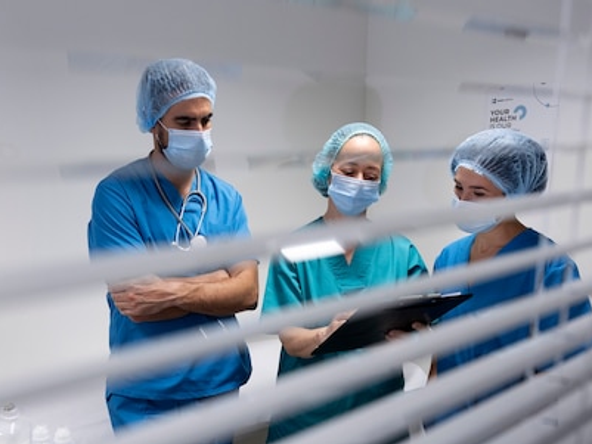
| the clipboard at (389, 320) depth (from camera) (meters) | 1.31 |
| measured depth of the spot at (180, 101) (meters) | 1.49 |
| the blue hair net at (505, 160) depth estimate (meters) | 1.58 |
| the stethoscope at (182, 226) camera depth (meters) | 1.64 |
| distance from camera to the spot at (591, 27) (meters) | 0.86 |
